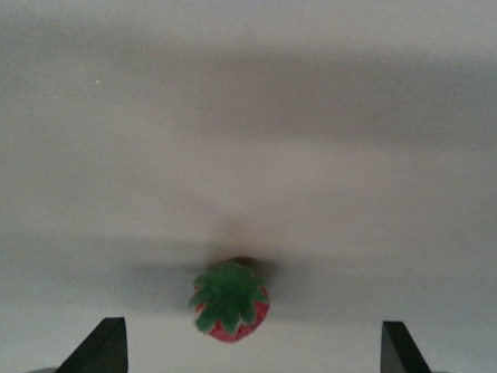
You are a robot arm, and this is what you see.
The small red strawberry: offset from the fingertips, in the hand frame?
left by 11mm, then up by 9mm, then forward by 4mm
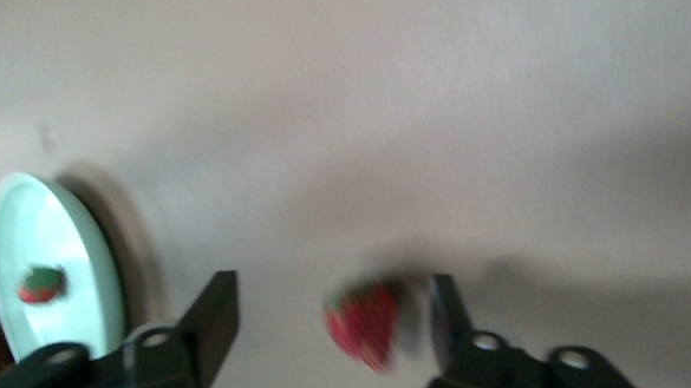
The small red strawberry at (362, 313): offset from the fingertips, in the hand frame?
right by 9mm, then down by 21mm, then forward by 24mm
